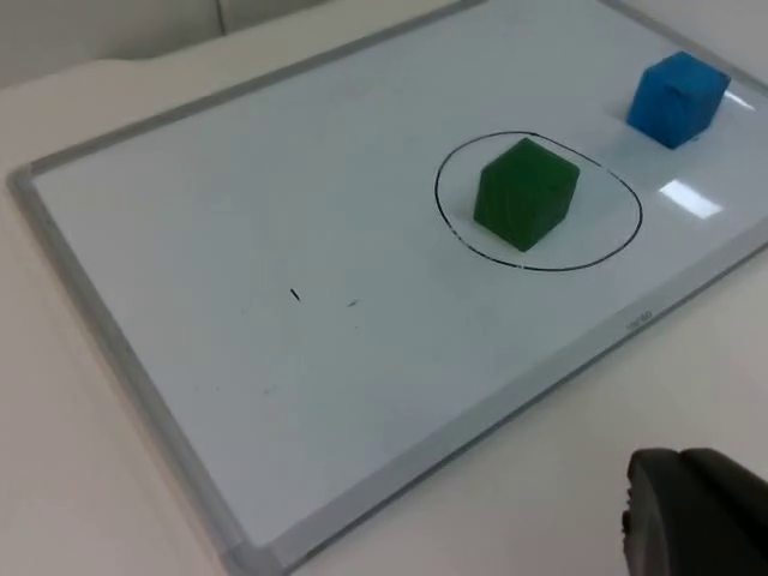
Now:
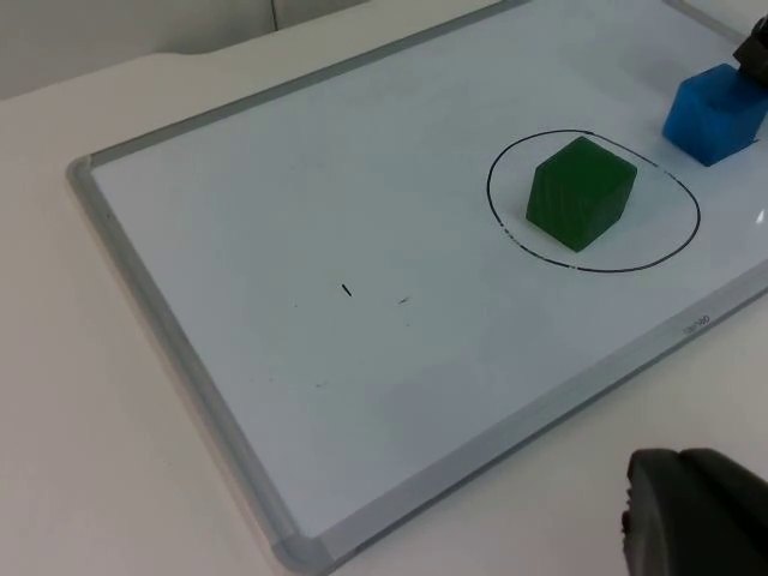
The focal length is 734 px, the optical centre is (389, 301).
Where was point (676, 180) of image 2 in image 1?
[619, 179]
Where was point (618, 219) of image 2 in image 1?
[562, 218]
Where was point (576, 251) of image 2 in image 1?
[523, 251]
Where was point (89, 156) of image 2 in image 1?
[29, 164]
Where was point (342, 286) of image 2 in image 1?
[291, 291]
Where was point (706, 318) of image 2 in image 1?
[648, 314]
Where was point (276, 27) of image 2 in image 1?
[223, 31]
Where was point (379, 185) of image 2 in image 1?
[328, 189]
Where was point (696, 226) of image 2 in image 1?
[638, 224]
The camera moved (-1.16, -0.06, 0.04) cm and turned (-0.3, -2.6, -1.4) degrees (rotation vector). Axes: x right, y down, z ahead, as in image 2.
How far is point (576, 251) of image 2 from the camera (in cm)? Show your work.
Match in image 1: (523, 251)
Lens distortion: small
With the camera's turn undone = (523, 251) rotated by (0.3, 2.6, 1.4) degrees = (559, 250)
Shift in x = 559 - 576 = -17 px
Pixels from centre = 559 - 389 = 170 px
Depth = (focal length * move right - pixels from centre * move ahead) / shift = (734 * (-1.16) - 170 * 0.04) / (-17) = (-851.44 - 6.8) / (-17) = -858.24 / (-17) = 50.5 cm
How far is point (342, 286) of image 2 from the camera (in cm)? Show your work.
Match in image 1: (291, 291)
Lens distortion: small
With the camera's turn undone = (291, 291) rotated by (0.3, 2.6, 1.4) degrees = (325, 285)
Shift in x = 325 - 342 = -17 px
Pixels from centre = 325 - 389 = -64 px
Depth = (focal length * move right - pixels from centre * move ahead) / shift = (734 * (-1.16) - (-64) * 0.04) / (-17) = (-851.44 - (-2.56)) / (-17) = -848.88 / (-17) = 49.9 cm
